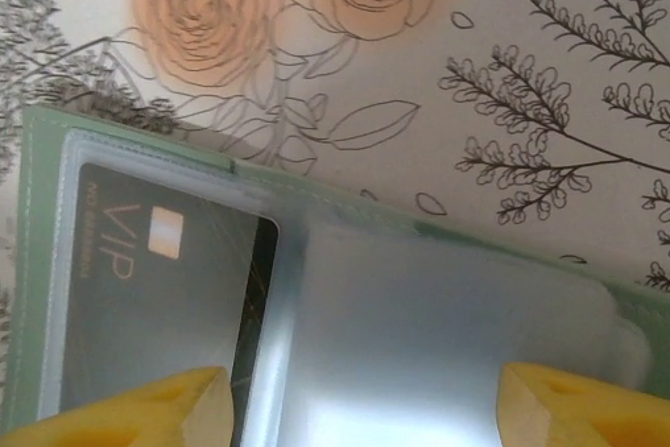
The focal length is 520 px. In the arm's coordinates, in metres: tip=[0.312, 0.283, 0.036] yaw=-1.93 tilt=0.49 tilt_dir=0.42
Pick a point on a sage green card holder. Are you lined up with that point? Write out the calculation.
Sage green card holder: at (364, 321)
Going straight down, the gripper lands at: (385, 361)
Offset right in the image ~ -0.004 m
Offset up in the image ~ 0.008 m
Image right, in the arm's axes = (cos(yaw), sin(yaw)) = (cos(-1.93), sin(-1.93)) = (-0.352, -0.936)
Image up, in the arm's axes = (-sin(yaw), cos(yaw)) = (0.936, -0.352)
Move = offset right * image right + offset up * image up = -0.004 * (-0.352, -0.936) + 0.008 * (0.936, -0.352) = (0.009, 0.001) m
New position = tip + move = (0.312, 0.283) + (0.009, 0.001) = (0.321, 0.284) m
Length of the move = sqrt(0.009**2 + 0.001**2) = 0.009 m
Lined up (within 0.02 m)? 0.009 < 0.02, so yes
